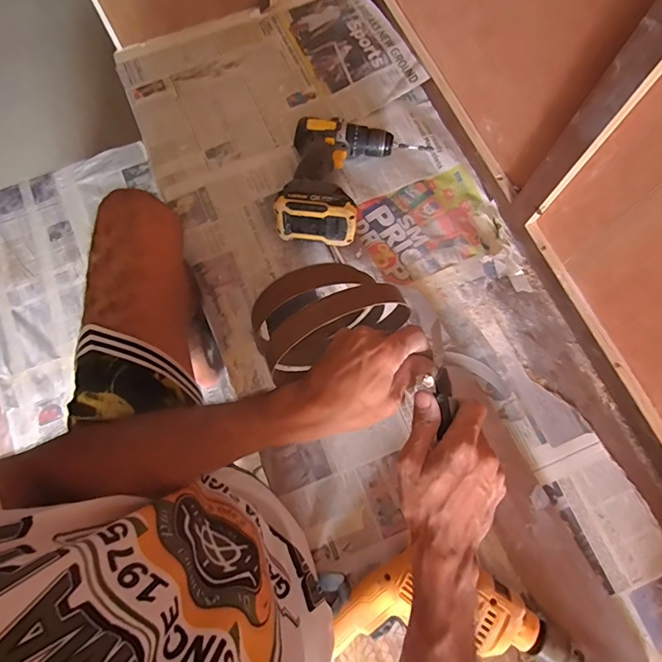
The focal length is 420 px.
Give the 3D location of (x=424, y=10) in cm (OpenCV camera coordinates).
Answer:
(15.5, -53.1, 70.3)

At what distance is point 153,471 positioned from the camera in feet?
1.13

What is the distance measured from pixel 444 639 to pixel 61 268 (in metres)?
1.02

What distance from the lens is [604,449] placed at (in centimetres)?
58.7

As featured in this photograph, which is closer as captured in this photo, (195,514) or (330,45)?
(195,514)

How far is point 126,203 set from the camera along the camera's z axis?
0.47 meters

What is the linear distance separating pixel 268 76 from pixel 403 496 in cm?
75.1

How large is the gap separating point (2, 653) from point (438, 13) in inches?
34.19

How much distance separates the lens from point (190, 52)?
0.79 m

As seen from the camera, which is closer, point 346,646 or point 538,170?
point 346,646

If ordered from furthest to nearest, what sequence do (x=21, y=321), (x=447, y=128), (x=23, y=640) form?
(x=21, y=321), (x=447, y=128), (x=23, y=640)

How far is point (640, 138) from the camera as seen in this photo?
0.44 m

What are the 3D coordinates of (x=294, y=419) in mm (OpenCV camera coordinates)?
(-31, 74, 355)

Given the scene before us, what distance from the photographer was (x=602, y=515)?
0.56 meters

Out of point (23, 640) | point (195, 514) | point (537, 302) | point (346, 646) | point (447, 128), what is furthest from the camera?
point (447, 128)

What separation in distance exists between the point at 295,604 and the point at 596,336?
1.692ft

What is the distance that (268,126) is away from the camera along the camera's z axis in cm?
74.8

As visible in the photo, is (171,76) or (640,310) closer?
(640,310)

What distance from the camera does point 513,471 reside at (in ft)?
1.86

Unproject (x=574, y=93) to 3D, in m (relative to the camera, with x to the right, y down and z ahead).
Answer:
(0.282, -0.275, 0.492)

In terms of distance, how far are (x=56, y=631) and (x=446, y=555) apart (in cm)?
27.0

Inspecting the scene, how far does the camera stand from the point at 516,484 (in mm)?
562

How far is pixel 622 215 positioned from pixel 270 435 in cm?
47.3
